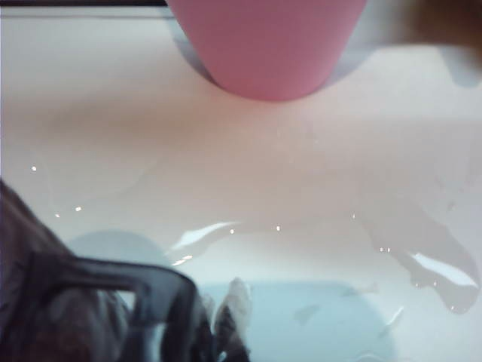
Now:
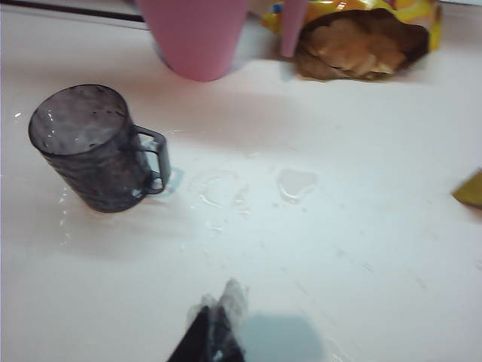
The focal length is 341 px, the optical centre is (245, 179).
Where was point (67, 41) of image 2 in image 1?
[24, 48]
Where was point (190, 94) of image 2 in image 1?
[254, 130]
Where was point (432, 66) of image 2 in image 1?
out of view
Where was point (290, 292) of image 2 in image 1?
out of view
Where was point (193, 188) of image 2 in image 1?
out of view
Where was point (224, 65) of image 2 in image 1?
[329, 60]
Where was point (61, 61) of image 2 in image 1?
[6, 83]
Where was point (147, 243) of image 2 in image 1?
out of view
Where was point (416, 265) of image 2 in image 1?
out of view
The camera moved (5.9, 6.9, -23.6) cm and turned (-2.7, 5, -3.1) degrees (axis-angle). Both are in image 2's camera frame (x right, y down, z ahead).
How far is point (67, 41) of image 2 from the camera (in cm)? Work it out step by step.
Same point in image 1: (24, 48)
Lens distortion: small
With the camera's turn undone = (24, 48) rotated by (2.7, -5, 3.1) degrees = (-18, 6)
Parallax in x = -18 - 67 = -85 px
Pixels from centre = -18 - 245 = -263 px
Depth = (focal length * move right - pixels from centre * move ahead) / parallax = (341 * 5.9 - (-263) * (-23.6)) / (-85) = (2011.9 - 6206.8) / (-85) = -4194.9 / (-85) = 49.4 cm
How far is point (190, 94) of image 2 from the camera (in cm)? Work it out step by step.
Same point in image 1: (254, 130)
Lens distortion: small
With the camera's turn undone = (254, 130) rotated by (2.7, -5, 3.1) degrees = (227, 113)
Parallax in x = 227 - 190 = 37 px
Pixels from centre = 227 - 245 = -18 px
Depth = (focal length * move right - pixels from centre * move ahead) / parallax = (341 * 5.9 - (-18) * (-23.6)) / 37 = (2011.9 - 424.8) / 37 = 1587.1 / 37 = 42.9 cm
